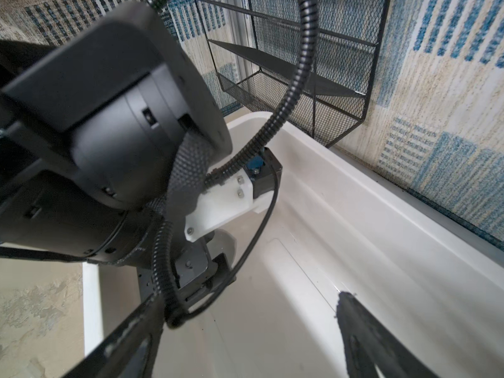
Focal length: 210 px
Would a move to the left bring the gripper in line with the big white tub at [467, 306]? no
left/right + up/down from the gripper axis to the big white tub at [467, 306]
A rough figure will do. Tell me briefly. Move 15 cm right and 5 cm down.
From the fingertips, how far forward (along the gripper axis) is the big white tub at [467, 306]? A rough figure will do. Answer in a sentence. Along where the gripper points, the separation between its tips and the big white tub at [467, 306] is 3 cm.
